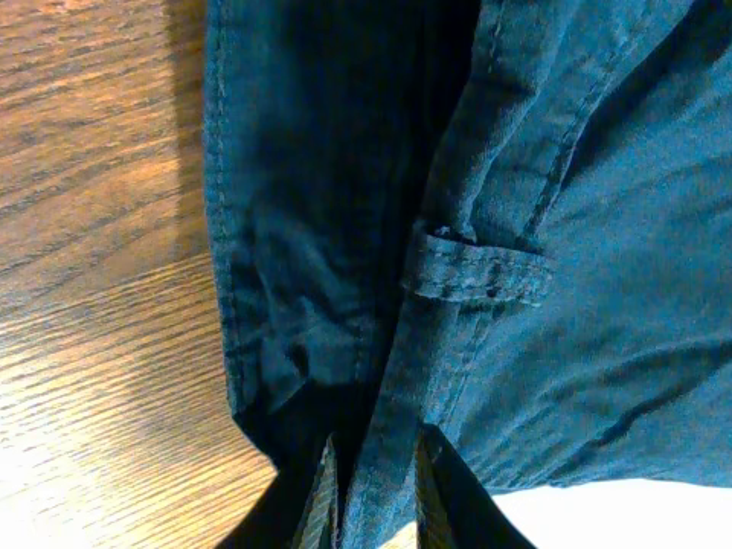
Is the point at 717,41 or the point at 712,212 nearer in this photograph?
the point at 717,41

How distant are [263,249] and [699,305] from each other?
0.162 metres

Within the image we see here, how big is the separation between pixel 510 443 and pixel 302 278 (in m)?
0.098

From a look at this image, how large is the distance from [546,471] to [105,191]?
0.169 m

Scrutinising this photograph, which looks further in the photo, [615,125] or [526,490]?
[526,490]

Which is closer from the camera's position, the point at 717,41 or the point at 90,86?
the point at 90,86

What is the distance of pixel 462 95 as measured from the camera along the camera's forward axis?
0.366ft

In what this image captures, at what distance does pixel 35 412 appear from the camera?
105 millimetres

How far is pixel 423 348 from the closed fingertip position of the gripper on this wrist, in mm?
35

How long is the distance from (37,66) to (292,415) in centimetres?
8.9

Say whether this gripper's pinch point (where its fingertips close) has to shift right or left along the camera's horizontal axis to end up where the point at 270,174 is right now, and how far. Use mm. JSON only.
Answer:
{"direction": "left", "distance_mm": 22}

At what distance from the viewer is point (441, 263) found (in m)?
0.119

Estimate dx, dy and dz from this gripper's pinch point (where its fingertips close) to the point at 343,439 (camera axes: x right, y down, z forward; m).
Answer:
(-0.007, 0.008, 0.030)

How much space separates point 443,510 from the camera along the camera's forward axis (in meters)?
0.065

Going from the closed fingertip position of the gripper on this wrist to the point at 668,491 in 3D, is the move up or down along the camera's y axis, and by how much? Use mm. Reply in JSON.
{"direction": "down", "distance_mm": 71}

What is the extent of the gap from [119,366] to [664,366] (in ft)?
0.605

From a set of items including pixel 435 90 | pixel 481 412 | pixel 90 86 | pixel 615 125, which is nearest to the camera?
pixel 90 86

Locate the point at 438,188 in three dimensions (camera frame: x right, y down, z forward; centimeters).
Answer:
(1.7, -2.0, 11.6)

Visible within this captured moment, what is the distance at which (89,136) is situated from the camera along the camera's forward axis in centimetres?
9.2

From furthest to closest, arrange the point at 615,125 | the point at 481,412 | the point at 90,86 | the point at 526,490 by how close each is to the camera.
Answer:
the point at 526,490 > the point at 481,412 > the point at 615,125 > the point at 90,86

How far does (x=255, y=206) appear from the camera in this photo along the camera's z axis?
0.106 m

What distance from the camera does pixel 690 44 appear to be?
0.440ft

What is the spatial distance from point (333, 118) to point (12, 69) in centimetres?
5.7

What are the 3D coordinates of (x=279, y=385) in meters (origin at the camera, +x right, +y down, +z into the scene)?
(-0.021, 0.027, 0.121)

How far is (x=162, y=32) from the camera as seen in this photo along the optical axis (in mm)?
91

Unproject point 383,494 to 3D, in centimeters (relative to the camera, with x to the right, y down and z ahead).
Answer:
(0.5, 5.7, 12.7)

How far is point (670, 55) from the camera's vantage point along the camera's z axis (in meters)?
0.133
